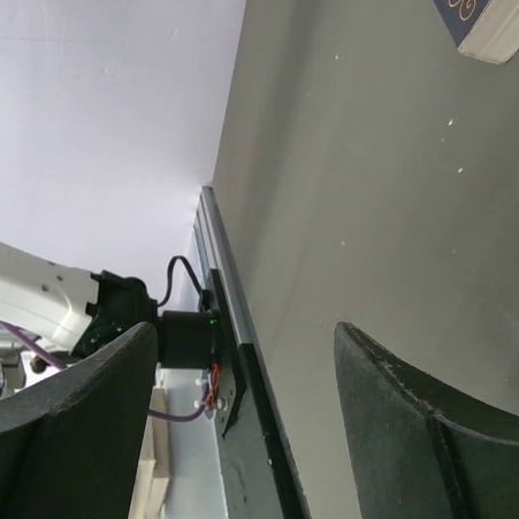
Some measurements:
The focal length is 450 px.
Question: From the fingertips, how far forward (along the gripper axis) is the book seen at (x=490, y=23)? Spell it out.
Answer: Six centimetres.

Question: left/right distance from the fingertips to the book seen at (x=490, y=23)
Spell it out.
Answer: Right: eight centimetres.

